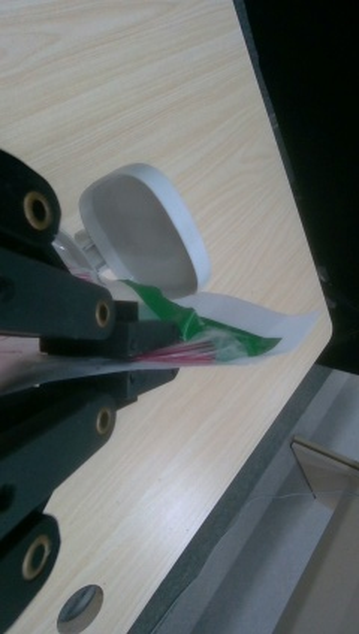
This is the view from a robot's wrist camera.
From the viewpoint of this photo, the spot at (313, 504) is 186.8 cm away.
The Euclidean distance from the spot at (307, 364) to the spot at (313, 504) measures 174.9 cm.
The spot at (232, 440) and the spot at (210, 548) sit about 123.4 cm from each other.
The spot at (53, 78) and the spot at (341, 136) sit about 51.4 cm from each other.
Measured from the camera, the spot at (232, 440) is 45.4 cm away.
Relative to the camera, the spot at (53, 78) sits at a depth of 27.1 cm.
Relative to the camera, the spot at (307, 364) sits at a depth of 55.2 cm.
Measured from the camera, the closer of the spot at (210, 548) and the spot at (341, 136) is the spot at (341, 136).
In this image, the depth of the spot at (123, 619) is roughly 36.9 cm.
